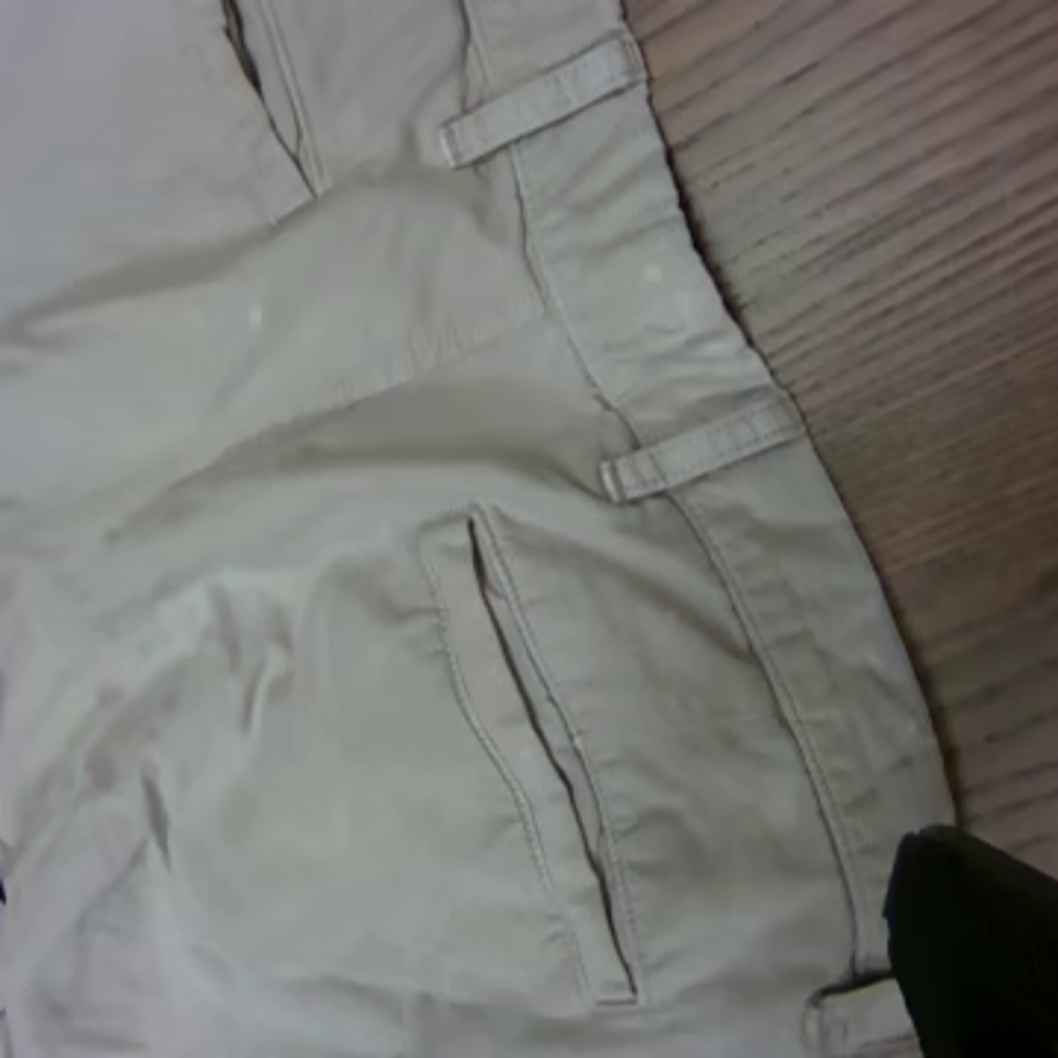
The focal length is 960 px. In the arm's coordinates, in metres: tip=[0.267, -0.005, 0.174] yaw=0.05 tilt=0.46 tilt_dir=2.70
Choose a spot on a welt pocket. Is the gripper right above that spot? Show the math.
Welt pocket: at (524, 733)
Going straight down, the gripper lands at: (717, 519)
Gap right in the picture ~ -0.048 m
Gap up in the picture ~ -0.065 m
Picture right, in the arm's axes = (cos(yaw), sin(yaw)) = (cos(0.05), sin(0.05)) = (0.999, 0.050)
Picture up, in the arm's axes = (-sin(yaw), cos(yaw)) = (-0.050, 0.999)
Move = gap right * picture right + gap up * picture up = -0.048 * (0.999, 0.050) + (-0.065) * (-0.050, 0.999) = (-0.045, -0.067) m
Target = tip + move = (0.267, -0.005) + (-0.045, -0.067) = (0.222, -0.072) m
Length of the move = sqrt((-0.045)**2 + (-0.067)**2) = 0.081 m
Lined up (within 0.02 m)? 0.081 >= 0.02, so no
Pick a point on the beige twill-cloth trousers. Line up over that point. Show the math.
Beige twill-cloth trousers: at (151, 407)
Going straight down, the gripper lands at: (717, 519)
Gap right in the picture ~ -0.186 m
Gap up in the picture ~ 0.023 m
Picture right, in the arm's axes = (cos(yaw), sin(yaw)) = (cos(0.05), sin(0.05)) = (0.999, 0.050)
Picture up, in the arm's axes = (-sin(yaw), cos(yaw)) = (-0.050, 0.999)
Move = gap right * picture right + gap up * picture up = -0.186 * (0.999, 0.050) + 0.023 * (-0.050, 0.999) = (-0.187, 0.014) m
Target = tip + move = (0.267, -0.005) + (-0.187, 0.014) = (0.080, 0.009) m
Length of the move = sqrt((-0.187)**2 + 0.014**2) = 0.188 m
Lined up already (within 0.02 m)? 0.188 >= 0.02, so no
